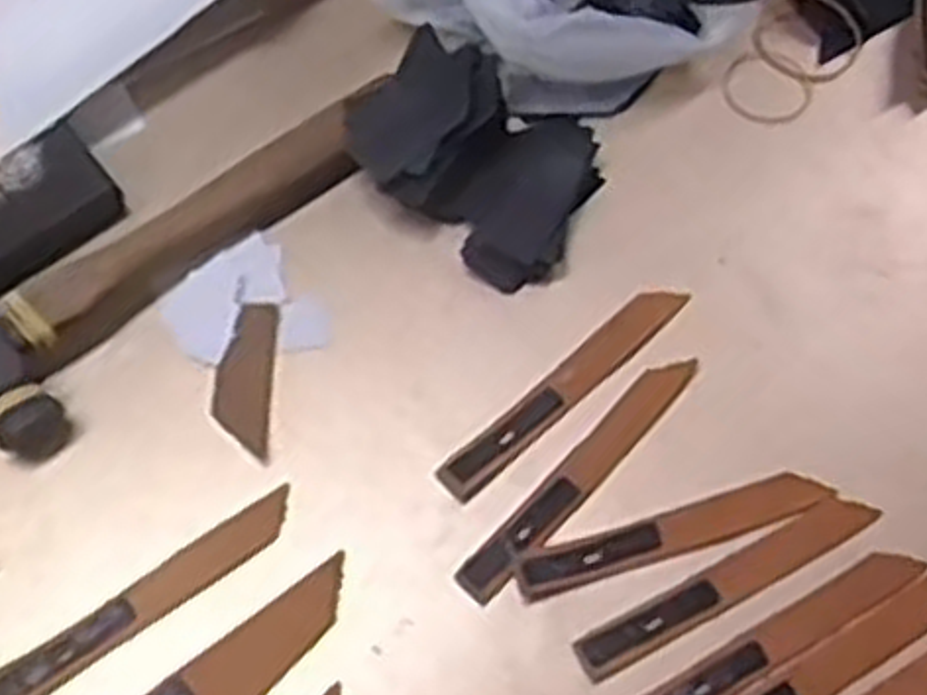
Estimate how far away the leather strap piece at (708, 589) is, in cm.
51.2
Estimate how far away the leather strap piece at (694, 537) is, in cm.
51.2
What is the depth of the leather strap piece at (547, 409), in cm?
54.3
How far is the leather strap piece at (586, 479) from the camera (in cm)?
53.1
